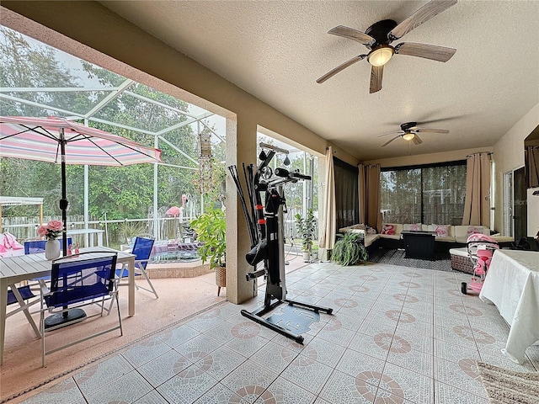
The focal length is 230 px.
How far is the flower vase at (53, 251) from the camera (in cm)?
234.3
